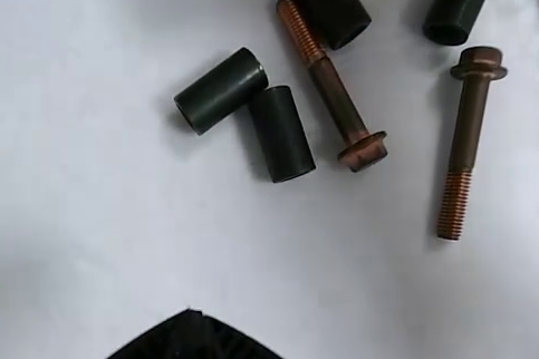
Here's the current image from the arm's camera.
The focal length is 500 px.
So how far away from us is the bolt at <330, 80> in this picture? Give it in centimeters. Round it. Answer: About 20 cm
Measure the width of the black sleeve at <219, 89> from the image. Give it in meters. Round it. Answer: About 0.02 m
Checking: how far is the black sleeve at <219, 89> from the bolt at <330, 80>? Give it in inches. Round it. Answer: About 2 in
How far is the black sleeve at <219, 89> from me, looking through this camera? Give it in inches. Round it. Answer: About 8 in
